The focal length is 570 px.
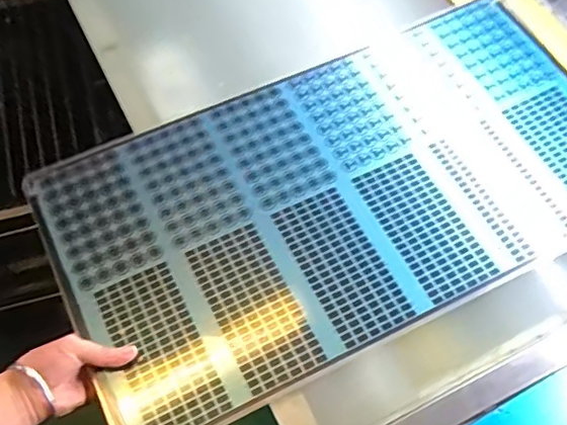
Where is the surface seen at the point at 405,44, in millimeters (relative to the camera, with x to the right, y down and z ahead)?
(157, -208, 753)

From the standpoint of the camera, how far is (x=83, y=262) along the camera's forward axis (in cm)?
60.8

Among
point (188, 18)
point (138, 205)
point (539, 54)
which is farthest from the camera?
point (188, 18)

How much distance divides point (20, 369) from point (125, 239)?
0.17 meters

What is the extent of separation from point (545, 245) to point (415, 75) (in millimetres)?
267

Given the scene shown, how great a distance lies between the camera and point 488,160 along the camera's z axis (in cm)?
64.6

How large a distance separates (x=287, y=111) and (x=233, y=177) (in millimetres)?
110

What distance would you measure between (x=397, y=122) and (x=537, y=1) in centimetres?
27.3

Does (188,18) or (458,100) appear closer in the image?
(458,100)

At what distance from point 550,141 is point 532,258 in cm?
16.3

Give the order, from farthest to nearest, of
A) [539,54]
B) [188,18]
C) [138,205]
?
[188,18]
[539,54]
[138,205]

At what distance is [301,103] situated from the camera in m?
0.70

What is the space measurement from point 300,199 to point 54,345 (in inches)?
11.23

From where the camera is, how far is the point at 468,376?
0.51m

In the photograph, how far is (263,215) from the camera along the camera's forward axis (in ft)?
2.04

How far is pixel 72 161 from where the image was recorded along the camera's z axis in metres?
0.68

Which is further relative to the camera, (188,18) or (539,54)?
(188,18)

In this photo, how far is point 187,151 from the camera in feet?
2.23

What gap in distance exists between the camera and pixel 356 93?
2.329 feet

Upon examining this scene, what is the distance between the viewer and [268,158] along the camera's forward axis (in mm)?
662

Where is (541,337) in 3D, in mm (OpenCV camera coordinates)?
(248, 121, 520)

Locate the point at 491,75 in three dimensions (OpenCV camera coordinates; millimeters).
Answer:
(254, -162, 708)
